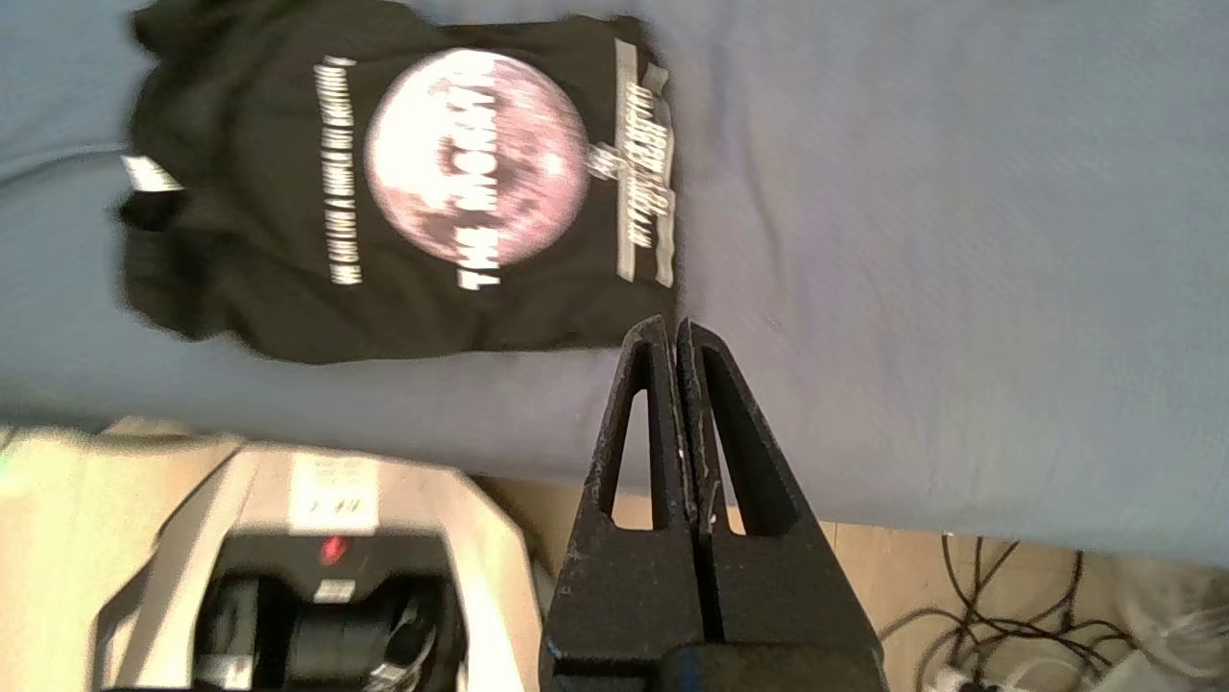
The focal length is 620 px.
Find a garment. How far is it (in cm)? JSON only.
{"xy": [407, 200], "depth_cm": 40.9}
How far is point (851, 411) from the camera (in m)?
0.422
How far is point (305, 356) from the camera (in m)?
0.409
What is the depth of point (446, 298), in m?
0.410
